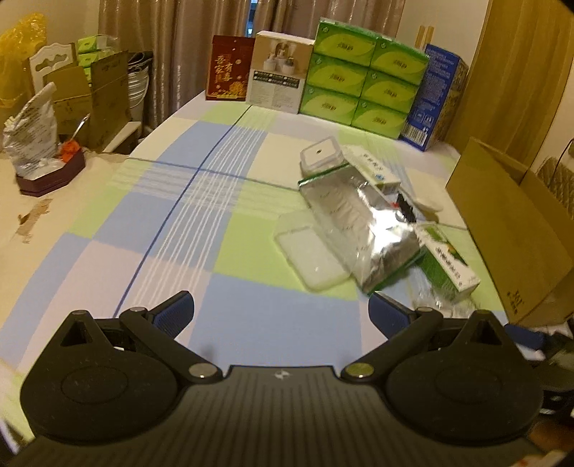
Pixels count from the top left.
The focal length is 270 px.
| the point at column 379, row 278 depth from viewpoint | 26 cm. |
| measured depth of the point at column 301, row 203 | 36 cm. |
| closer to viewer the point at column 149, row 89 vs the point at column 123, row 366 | The point at column 123, row 366. |
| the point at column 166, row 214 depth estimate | 30 cm. |
